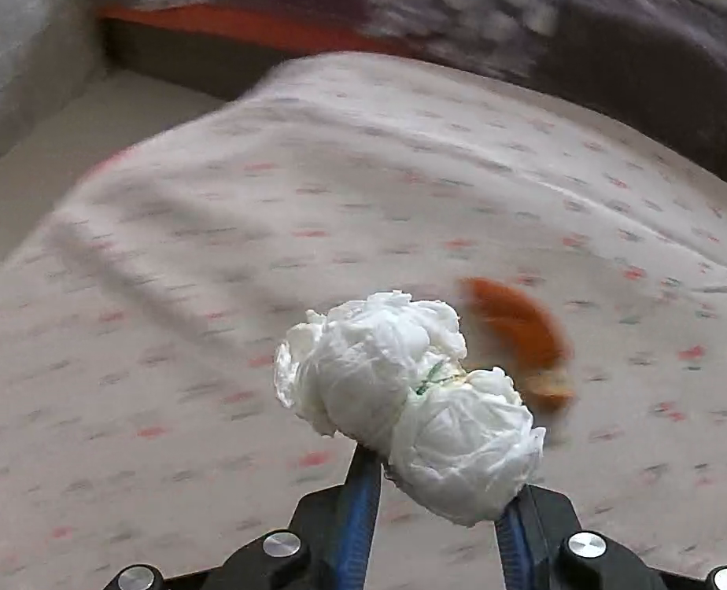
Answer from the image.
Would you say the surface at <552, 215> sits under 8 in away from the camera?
No.
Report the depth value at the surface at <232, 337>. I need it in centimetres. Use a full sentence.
Relative to the camera, the surface at <232, 337> sits at a depth of 25.7 cm.
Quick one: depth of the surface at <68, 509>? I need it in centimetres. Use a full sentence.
In camera coordinates, the surface at <68, 509> has a depth of 20.3 cm.
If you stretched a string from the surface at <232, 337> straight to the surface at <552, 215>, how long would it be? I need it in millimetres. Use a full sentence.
distance from the surface at <232, 337> to the surface at <552, 215> is roughly 207 mm
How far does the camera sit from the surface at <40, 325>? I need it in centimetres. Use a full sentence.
The estimated depth of the surface at <40, 325> from the camera is 27.3 cm.
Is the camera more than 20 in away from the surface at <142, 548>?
No.
